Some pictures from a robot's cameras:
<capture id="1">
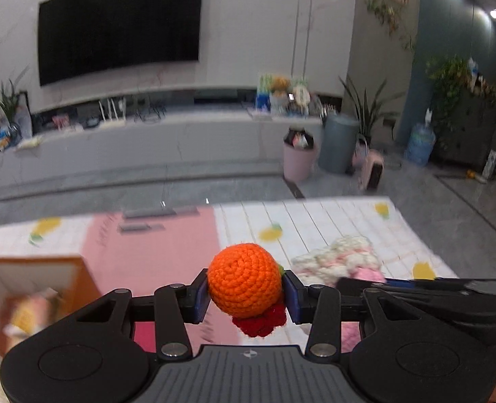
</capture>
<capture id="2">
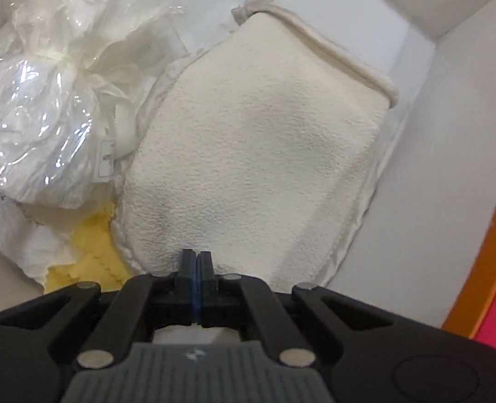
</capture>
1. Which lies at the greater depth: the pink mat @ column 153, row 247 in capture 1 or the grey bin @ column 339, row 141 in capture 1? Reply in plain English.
Farther: the grey bin
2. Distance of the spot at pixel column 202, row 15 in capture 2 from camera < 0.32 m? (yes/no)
Yes
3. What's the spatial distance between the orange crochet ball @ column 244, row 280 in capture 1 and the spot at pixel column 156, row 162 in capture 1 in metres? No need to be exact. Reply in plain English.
~1.7 m
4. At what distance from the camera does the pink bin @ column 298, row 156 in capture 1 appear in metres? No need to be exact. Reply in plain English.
The depth is 1.4 m.
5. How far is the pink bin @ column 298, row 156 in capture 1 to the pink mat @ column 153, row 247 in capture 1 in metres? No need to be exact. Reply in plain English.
My estimate is 1.1 m.
